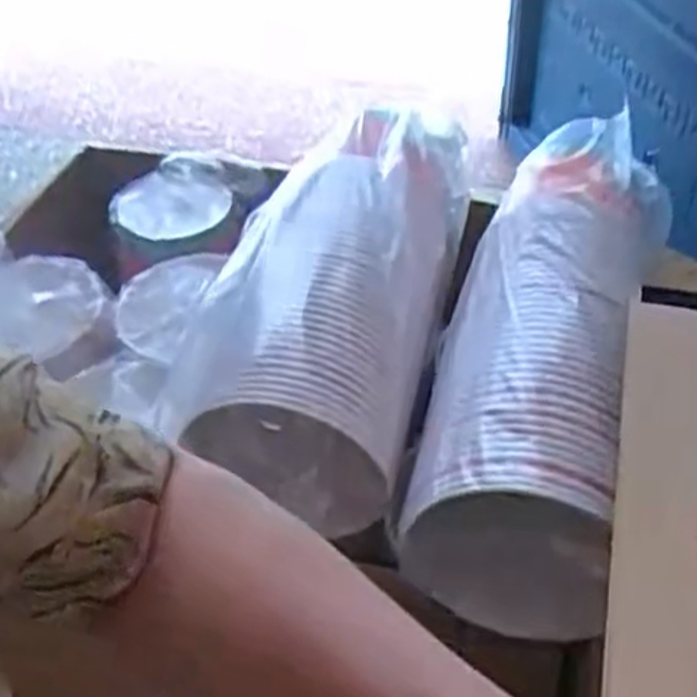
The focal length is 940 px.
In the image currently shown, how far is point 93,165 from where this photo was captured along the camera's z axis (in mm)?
1166

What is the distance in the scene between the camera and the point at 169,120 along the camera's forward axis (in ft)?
6.82

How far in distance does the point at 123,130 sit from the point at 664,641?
185.6 cm

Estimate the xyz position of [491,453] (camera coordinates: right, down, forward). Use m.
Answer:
(0.096, 0.071, 0.639)

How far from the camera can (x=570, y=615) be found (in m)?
0.69

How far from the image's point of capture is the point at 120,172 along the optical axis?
1142 mm

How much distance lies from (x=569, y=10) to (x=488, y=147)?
45.7cm

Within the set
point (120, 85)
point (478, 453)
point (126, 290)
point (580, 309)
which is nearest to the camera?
point (478, 453)

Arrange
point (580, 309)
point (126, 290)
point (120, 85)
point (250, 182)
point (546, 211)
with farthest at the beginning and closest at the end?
point (120, 85)
point (250, 182)
point (126, 290)
point (546, 211)
point (580, 309)

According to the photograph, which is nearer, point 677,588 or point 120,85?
point 677,588

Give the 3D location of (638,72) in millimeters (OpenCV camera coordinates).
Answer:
(513, -487, 1658)

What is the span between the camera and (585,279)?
0.76 metres

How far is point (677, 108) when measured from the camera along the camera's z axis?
1.61 metres

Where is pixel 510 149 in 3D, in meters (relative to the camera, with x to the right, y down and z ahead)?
(0.360, -0.443, 2.092)

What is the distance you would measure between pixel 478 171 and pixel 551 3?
1.473 feet

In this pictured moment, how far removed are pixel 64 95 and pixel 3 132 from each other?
0.545 ft

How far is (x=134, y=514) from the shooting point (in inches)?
12.93

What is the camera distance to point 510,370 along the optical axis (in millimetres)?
696

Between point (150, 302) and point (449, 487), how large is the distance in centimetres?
49.7

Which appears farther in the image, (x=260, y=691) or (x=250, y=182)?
(x=250, y=182)

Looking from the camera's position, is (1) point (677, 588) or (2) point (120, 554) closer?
(2) point (120, 554)

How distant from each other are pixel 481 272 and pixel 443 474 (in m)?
0.24

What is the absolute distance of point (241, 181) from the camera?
1.11m
